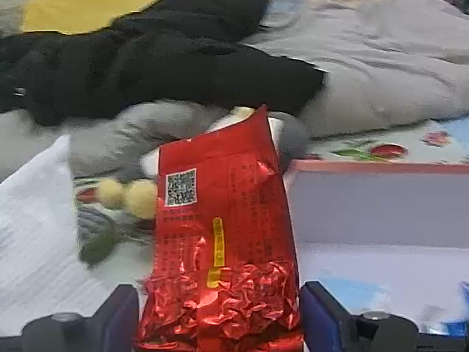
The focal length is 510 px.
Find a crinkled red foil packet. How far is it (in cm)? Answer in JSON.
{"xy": [220, 313], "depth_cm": 14.4}
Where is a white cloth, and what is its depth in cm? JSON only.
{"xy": [9, 236], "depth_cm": 21.7}
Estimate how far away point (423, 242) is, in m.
0.59
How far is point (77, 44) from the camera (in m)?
0.95
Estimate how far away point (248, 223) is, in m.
0.17
